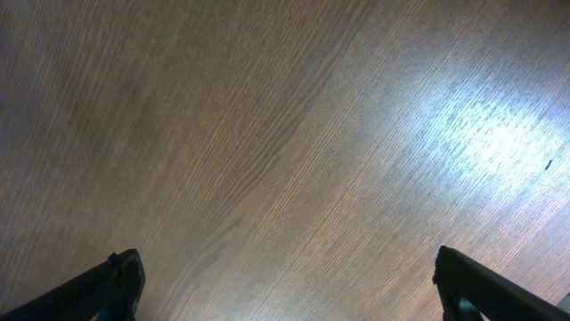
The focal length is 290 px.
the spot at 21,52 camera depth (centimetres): 25
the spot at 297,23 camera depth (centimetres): 25
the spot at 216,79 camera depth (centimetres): 26
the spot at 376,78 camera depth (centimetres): 26
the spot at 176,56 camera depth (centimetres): 26
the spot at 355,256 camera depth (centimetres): 31
